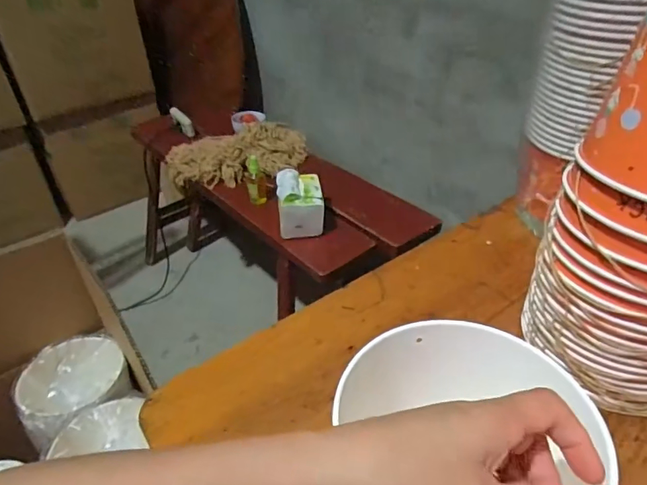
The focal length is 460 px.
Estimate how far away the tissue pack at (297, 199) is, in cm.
102.2
